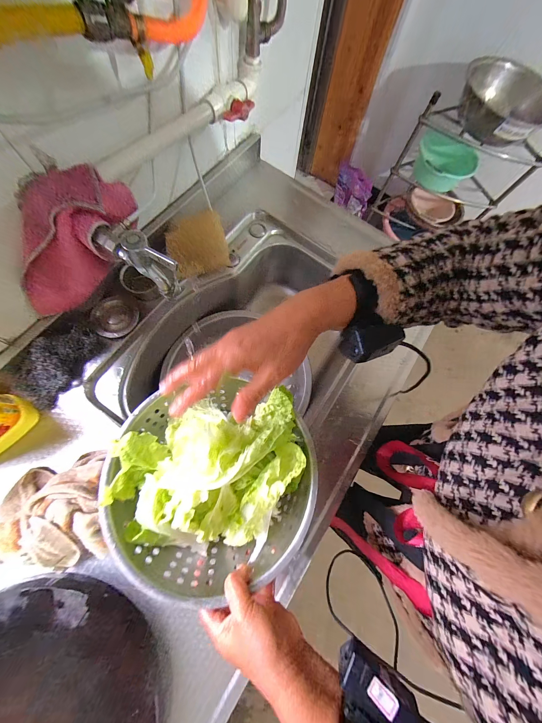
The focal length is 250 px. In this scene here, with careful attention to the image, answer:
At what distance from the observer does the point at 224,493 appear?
1.046 ft

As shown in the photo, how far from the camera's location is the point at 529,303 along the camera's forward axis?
0.21 metres

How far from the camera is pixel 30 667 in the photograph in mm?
309

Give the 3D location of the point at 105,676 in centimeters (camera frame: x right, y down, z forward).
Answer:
(-21.1, 40.2, 31.8)

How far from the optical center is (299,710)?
218 mm

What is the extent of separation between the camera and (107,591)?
35.5 centimetres

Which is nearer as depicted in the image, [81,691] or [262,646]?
[262,646]

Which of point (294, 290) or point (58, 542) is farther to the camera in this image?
point (294, 290)

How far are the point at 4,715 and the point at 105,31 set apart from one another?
0.74 meters

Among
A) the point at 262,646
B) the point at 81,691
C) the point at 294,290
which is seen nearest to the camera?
the point at 262,646

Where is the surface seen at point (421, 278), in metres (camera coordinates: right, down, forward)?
(0.151, -0.082, 0.249)

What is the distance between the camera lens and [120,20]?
23.9cm

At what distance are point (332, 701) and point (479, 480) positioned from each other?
0.800ft

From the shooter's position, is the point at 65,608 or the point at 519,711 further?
the point at 65,608

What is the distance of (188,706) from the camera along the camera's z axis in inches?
13.15

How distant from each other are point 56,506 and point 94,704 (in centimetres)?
23.8

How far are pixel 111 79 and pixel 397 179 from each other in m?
1.33

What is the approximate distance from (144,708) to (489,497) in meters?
0.49

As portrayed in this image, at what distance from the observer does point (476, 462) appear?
204 mm

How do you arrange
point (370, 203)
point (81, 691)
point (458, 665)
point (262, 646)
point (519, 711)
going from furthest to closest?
1. point (370, 203)
2. point (81, 691)
3. point (262, 646)
4. point (458, 665)
5. point (519, 711)

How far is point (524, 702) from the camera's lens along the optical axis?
0.13 meters

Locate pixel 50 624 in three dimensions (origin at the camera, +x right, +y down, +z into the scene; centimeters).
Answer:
(-28.7, 34.2, 32.4)

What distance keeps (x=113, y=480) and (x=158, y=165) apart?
50.6 cm
